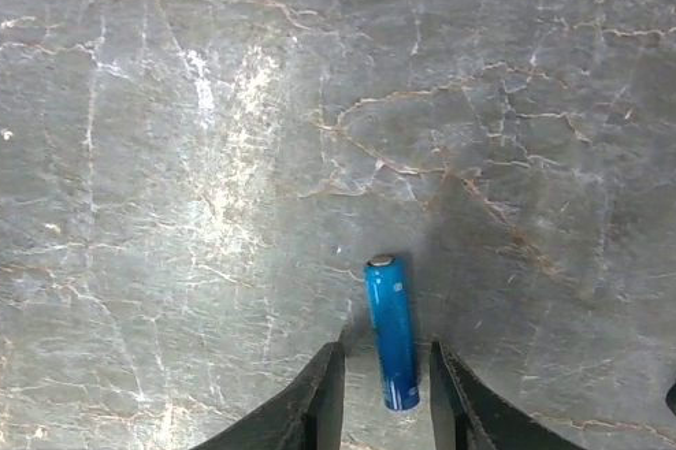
Query: Would the glossy blue battery go between two walls 2.5 cm apart?
Result: yep
Query: What depth would a depth sensor at the camera report for the glossy blue battery? I need it in centimetres. A rough figure will do.
Result: 14 cm or so.
